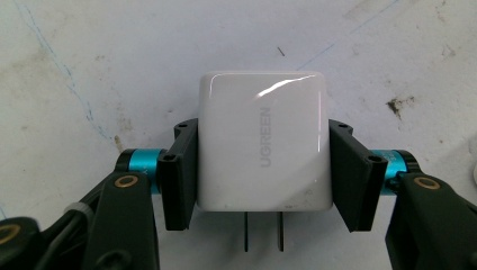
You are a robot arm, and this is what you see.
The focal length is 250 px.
The depth of the white UGREEN charger block at (x=266, y=168) is 8 cm.
The breadth of the white UGREEN charger block at (x=266, y=168) is about 4 cm.
